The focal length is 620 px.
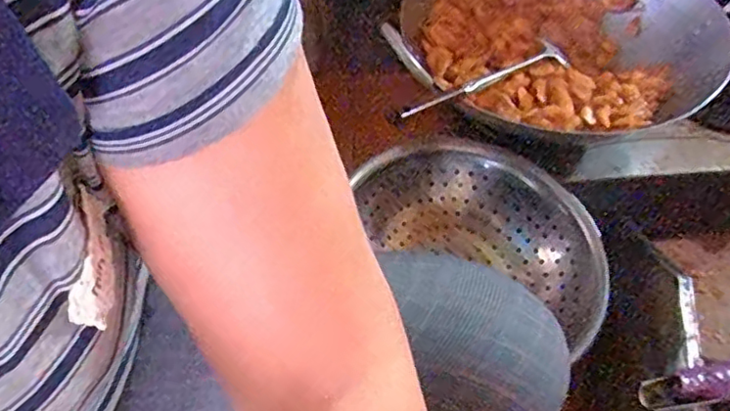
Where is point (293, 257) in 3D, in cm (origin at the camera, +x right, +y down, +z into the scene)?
(-2.6, 2.0, 22.3)

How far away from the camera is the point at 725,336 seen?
2.902ft

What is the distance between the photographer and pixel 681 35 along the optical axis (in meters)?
0.984

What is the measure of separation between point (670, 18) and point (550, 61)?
230 millimetres

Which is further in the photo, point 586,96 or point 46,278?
point 586,96

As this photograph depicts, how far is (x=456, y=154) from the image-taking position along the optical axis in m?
0.830

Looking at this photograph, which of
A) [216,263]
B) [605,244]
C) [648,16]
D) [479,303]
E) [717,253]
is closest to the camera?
[216,263]

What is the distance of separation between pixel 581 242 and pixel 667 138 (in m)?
0.320

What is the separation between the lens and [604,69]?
0.993 m

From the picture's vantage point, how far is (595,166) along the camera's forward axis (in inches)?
38.93

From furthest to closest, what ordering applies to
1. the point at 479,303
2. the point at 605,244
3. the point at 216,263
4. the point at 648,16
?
the point at 648,16
the point at 605,244
the point at 479,303
the point at 216,263

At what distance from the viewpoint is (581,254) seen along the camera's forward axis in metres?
0.779

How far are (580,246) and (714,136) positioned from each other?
0.364m

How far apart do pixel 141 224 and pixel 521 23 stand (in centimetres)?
88.9

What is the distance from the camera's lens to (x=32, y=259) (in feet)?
0.602

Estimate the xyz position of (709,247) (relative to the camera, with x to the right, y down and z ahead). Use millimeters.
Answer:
(512, 65, 915)

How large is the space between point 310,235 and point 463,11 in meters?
0.900

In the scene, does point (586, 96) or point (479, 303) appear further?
point (586, 96)

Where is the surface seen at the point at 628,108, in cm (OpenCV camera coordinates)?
(37.1, -13.4, 88.1)

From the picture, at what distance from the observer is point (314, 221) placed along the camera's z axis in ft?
0.732

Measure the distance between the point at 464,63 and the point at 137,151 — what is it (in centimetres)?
76.6

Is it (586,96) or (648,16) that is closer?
(586,96)

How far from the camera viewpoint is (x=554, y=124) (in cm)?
86.0
